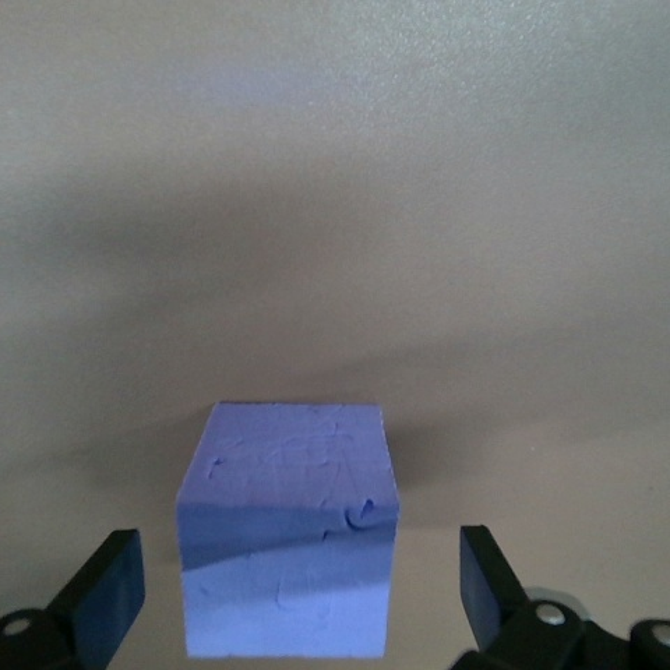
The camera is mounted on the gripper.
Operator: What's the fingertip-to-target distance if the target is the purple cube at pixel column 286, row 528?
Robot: Something like 2.2 cm.
